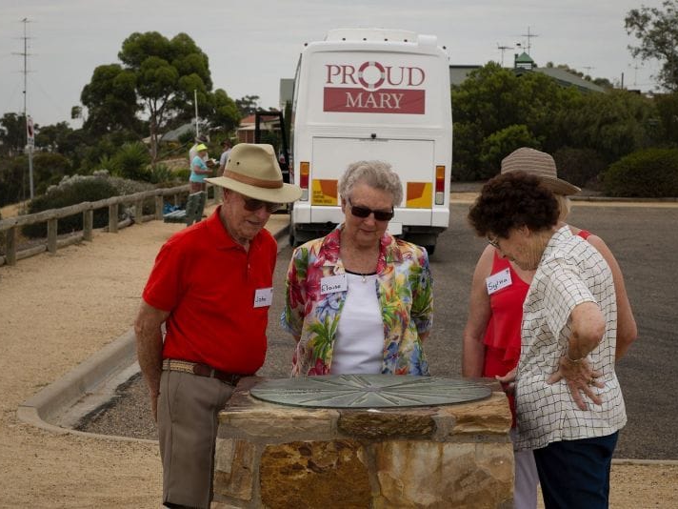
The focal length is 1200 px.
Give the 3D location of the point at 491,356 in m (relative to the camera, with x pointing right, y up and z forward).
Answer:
(0.57, -0.38, 4.45)

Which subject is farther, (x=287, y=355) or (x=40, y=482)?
(x=287, y=355)

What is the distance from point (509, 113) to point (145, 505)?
125 ft

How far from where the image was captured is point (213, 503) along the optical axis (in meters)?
3.78

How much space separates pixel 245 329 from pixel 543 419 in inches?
45.4

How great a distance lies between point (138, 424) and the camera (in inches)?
311

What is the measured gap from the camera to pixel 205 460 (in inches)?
168

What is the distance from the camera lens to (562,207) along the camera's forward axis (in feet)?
13.8

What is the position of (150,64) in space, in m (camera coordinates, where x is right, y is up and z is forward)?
(-10.05, 10.16, 64.25)

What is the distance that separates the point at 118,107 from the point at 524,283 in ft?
206

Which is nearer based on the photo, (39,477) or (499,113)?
(39,477)

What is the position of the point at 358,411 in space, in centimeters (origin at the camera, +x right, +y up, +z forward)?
(6, -47, 363)

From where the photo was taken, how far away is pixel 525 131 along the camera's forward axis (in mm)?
40272

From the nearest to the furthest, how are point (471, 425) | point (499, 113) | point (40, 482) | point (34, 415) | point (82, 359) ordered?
point (471, 425)
point (40, 482)
point (34, 415)
point (82, 359)
point (499, 113)

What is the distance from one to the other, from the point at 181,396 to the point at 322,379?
0.50 metres

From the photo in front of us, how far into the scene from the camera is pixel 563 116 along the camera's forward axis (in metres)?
41.7

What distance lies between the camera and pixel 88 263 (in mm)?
16401

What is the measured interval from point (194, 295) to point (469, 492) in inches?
47.9

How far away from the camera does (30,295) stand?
518 inches

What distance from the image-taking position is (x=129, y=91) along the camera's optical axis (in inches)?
2545

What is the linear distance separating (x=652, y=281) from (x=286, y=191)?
1184 centimetres

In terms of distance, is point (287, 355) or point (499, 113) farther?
point (499, 113)

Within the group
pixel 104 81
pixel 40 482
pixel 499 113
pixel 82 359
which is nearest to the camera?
pixel 40 482
